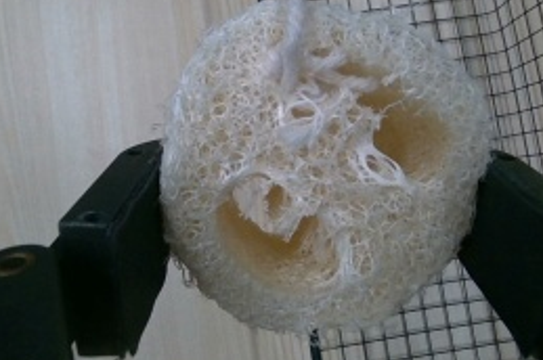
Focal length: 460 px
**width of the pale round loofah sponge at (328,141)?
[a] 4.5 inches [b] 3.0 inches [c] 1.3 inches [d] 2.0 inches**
[d]

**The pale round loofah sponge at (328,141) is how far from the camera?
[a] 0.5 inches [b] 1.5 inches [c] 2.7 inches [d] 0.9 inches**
[c]

